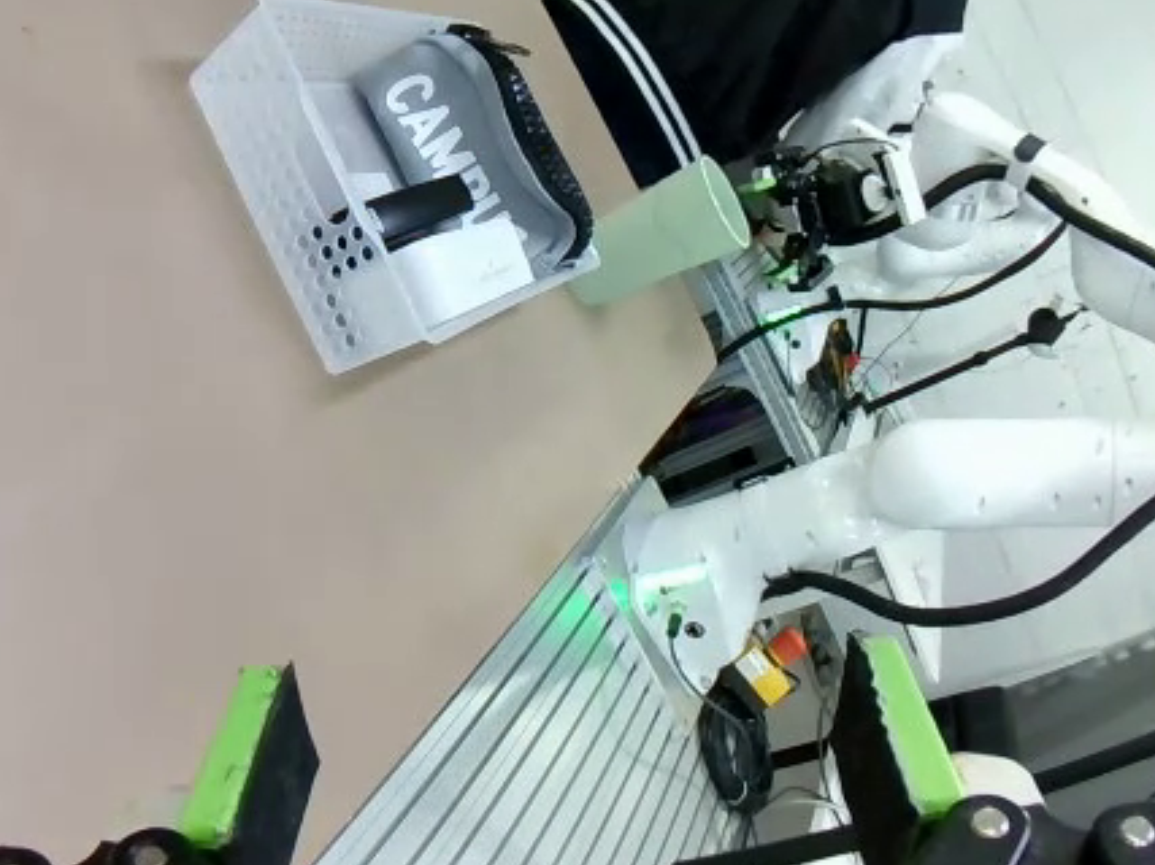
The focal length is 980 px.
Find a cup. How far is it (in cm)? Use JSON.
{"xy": [688, 220], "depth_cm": 79.2}
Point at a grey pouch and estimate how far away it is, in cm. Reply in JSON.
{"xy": [453, 104], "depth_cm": 68.5}
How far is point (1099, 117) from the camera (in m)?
2.47
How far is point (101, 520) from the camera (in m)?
0.38
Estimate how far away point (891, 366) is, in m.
2.93
